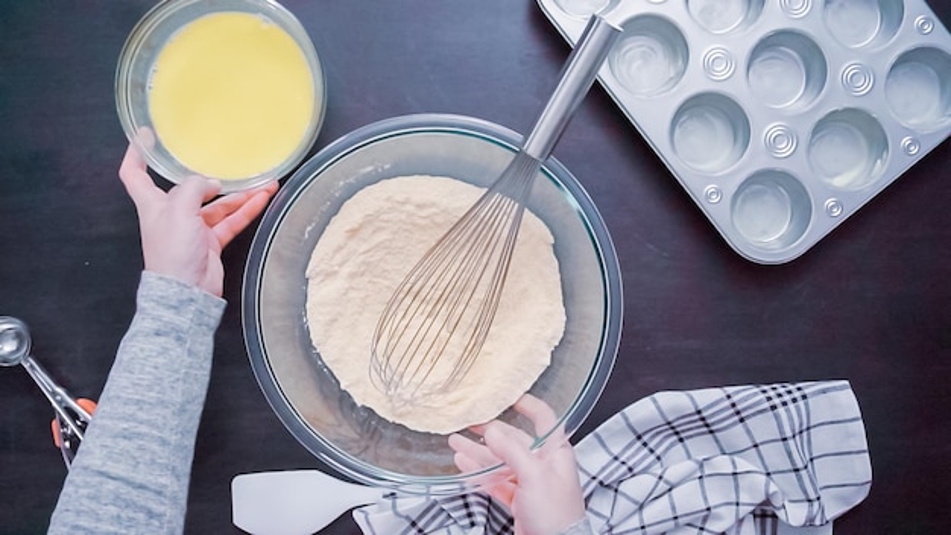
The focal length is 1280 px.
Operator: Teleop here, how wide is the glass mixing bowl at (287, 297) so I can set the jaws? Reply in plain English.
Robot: The real width of the glass mixing bowl at (287, 297) is roughly 27.3 centimetres.
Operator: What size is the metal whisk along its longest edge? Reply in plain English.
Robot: The estimate for the length of the metal whisk is 31.3 centimetres.
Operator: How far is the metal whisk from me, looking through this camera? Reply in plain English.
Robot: Along the camera's viewing axis, the metal whisk is 92.4 centimetres out.
